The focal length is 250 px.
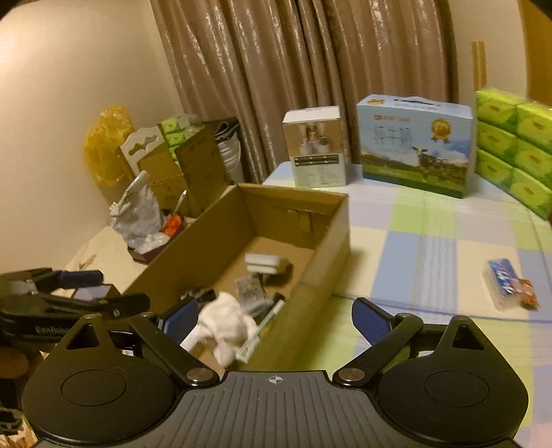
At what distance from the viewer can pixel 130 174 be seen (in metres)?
1.248

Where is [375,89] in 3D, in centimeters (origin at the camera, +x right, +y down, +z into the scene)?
(55.6, -81.7, 116.6)

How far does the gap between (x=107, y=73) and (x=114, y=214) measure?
1.078m

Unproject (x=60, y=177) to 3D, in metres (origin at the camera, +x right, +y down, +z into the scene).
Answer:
(-1.251, -0.359, 1.103)

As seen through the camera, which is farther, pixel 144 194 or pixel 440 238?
pixel 144 194

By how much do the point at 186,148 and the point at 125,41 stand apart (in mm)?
1156

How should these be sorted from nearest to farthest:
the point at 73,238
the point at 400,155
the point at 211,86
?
the point at 400,155 < the point at 73,238 < the point at 211,86

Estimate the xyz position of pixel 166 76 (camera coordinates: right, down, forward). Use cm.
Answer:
(-82.7, -125.2, 157.5)

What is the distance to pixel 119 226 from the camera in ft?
3.316

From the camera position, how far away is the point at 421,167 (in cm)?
51.8

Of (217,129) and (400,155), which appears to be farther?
(217,129)

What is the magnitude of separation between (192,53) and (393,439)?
79.26 inches

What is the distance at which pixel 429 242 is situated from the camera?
430mm

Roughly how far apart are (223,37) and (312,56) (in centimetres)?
58.2

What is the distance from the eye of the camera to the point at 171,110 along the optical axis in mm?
1760

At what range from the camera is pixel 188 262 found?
16.06 inches

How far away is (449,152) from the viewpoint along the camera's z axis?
45.1cm

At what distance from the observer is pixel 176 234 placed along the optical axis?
1.052m

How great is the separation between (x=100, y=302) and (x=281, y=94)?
161.1 cm

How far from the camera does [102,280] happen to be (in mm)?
231

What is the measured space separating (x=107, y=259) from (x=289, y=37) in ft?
5.168

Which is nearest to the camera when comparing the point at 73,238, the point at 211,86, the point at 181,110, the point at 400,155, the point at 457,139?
the point at 457,139
